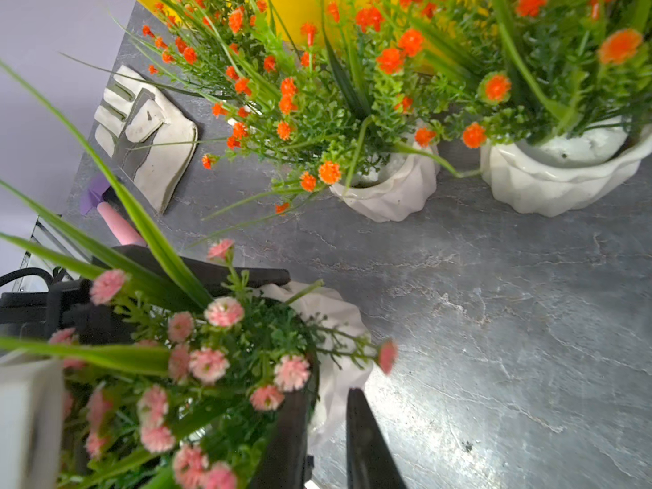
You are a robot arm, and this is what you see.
Query: Estimate depth: the spot at pixel <602, 400>. Use cm. Round it. Digits only.
Result: 21
Query: Distance of the spot at pixel <342, 170> from the lens? Use cm. Round it. Digits only.
Result: 13
Query: Which sits closer to the camera, the spot at pixel <132, 141> or the spot at pixel <494, 305>, in this frame?
Result: spot at pixel <494, 305>
Query: camera to the spot at pixel <531, 227> distance pls
Use cm. Round it. Digits only.
Result: 23
Query: Determine whether the spot at pixel <586, 68> is positioned farther from the camera than the spot at pixel <617, 322>. True or false?
Result: false
